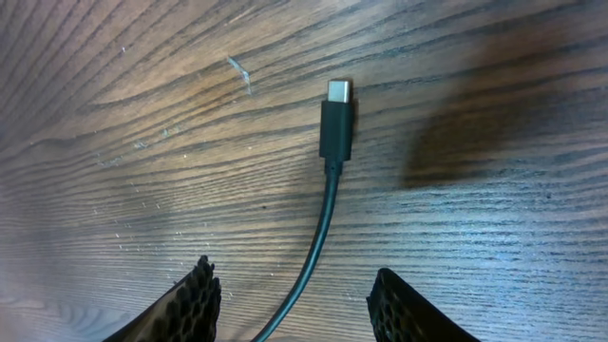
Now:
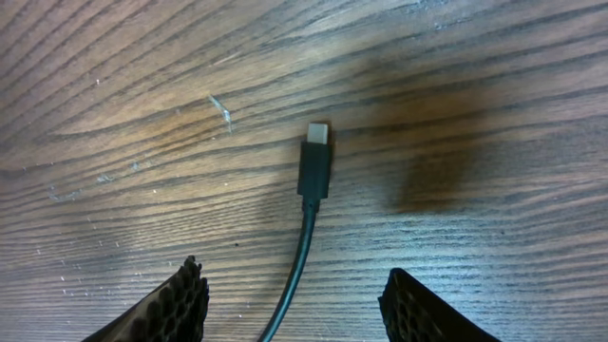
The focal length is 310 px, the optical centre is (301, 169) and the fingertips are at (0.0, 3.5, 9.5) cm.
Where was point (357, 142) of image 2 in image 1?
[382, 99]
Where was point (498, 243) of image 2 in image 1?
[542, 208]
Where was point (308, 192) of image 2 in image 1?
[330, 154]
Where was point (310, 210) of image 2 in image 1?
[332, 174]
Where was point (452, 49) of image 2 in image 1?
out of view
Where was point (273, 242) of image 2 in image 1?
[298, 205]
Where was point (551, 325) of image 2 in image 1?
[602, 298]
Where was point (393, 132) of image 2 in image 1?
[422, 86]
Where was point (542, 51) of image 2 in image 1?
out of view
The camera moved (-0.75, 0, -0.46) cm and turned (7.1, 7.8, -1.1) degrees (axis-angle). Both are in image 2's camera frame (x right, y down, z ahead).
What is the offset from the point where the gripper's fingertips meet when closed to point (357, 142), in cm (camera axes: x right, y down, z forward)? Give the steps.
In image 1: (382, 99)
Lens distortion: small
With the camera's turn undone = (382, 99) rotated by (-7.1, -7.8, 1.1) degrees = (338, 141)
Shift in x = 338 - 357 = -19 px
Pixels from centre = 338 - 301 = 37 px
Depth = (focal length × move right - pixels from centre × move ahead) / shift = (310 × (-0.75) - 37 × (-0.46)) / (-19) = (-232.5 - (-17.02)) / (-19) = -215.48 / (-19) = 11.3 cm
Right of the camera = (x - centre x) × depth / focal length = (357 - 301) × 11.3 / 310 = 2.0 cm
Down from the camera = (y - centre y) × depth / focal length = (142 - 169) × 11.3 / 310 = -1.0 cm
Offset = (right, down, depth) - fingertips = (2.0, -1.0, 11.3) - (0.0, 3.5, 9.5) = (2.0, -4.5, 1.8) cm
Would closing now pinch that exact spot? no
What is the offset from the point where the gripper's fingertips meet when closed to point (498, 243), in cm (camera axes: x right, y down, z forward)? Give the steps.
In image 1: (542, 208)
Lens distortion: small
With the camera's turn undone = (542, 208) rotated by (-7.1, -7.8, 1.1) degrees = (484, 247)
Shift in x = 484 - 498 = -14 px
Pixels from centre = 484 - 301 = 183 px
Depth = (focal length × move right - pixels from centre × move ahead) / shift = (310 × (-0.75) - 183 × (-0.46)) / (-14) = (-232.5 - (-84.18)) / (-14) = -148.32 / (-14) = 10.6 cm
Right of the camera = (x - centre x) × depth / focal length = (498 - 301) × 10.6 / 310 = 6.7 cm
Down from the camera = (y - centre y) × depth / focal length = (243 - 169) × 10.6 / 310 = 2.5 cm
Offset = (right, down, depth) - fingertips = (6.7, 2.5, 10.6) - (0.0, 3.5, 9.5) = (6.7, -1.0, 1.1) cm
Would closing now pinch that exact spot? no
